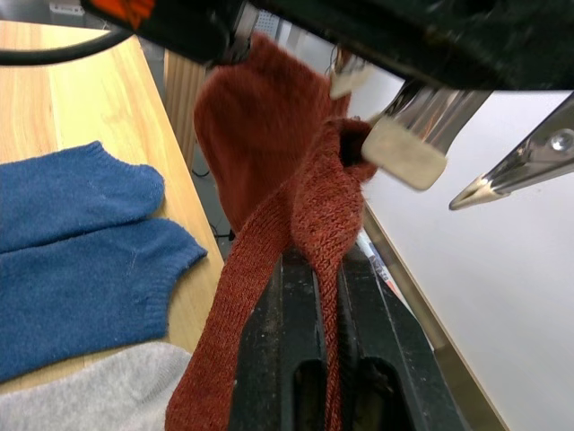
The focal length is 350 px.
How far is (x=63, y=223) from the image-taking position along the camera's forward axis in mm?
260

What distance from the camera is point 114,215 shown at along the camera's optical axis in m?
0.272

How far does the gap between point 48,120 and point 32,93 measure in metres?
0.047

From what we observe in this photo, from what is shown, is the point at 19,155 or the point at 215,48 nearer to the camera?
the point at 215,48

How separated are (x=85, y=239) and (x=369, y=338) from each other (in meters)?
0.252

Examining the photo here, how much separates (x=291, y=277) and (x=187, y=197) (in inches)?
10.60

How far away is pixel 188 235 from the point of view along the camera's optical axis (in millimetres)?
285

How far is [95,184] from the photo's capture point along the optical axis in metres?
0.294

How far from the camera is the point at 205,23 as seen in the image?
80 mm

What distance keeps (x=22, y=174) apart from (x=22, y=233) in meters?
0.058

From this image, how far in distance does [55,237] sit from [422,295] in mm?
1020

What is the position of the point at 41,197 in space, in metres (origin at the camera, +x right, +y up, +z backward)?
(-0.192, 0.013, -0.270)

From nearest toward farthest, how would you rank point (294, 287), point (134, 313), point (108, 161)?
point (294, 287)
point (134, 313)
point (108, 161)

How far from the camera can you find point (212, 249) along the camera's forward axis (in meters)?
0.292

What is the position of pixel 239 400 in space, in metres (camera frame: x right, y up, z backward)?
(-0.008, -0.029, -0.055)

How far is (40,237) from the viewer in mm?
249

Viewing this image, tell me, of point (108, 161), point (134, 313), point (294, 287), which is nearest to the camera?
point (294, 287)

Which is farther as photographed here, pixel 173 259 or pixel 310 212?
pixel 173 259

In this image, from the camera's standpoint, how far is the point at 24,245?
24.2cm

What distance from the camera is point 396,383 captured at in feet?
0.183

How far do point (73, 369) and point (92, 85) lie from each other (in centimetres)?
31.5

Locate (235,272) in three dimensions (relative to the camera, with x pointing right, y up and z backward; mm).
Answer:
(-16, -17, -105)
